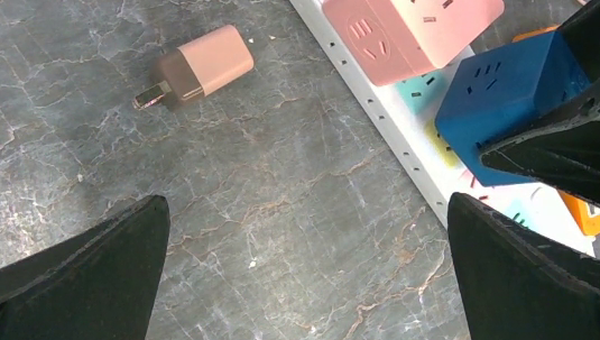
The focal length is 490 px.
what is distance of point [357, 29] to the camera
Measure in centimeters. No need to be exact.
=> 26
What's the z-distance of point [399, 180] from the camera? Measure in centimeters. No need to be exact.
=> 33
How far is point [332, 104] from me, looking through this camera? Measure in centimeters. No need to be exact.
=> 31
please estimate depth for point [314, 294]
Measure in centimeters. No need to be exact.
=> 31
Hey, which is nearer the camera, point [520, 293] or point [127, 36]?
=> point [520, 293]
